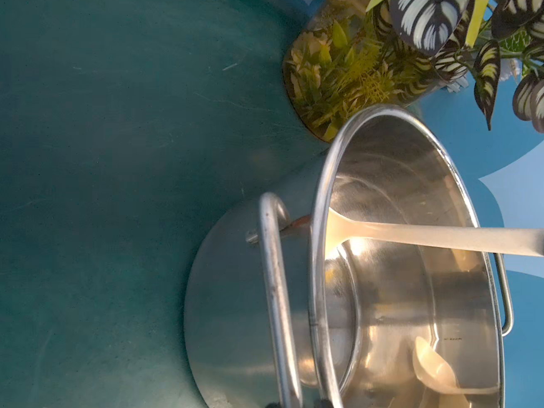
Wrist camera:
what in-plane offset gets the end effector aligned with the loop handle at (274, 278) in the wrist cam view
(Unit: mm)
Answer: left: 11 / up: 26
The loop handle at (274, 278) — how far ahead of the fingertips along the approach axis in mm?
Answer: 28
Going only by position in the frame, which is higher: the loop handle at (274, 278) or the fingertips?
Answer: the loop handle at (274, 278)
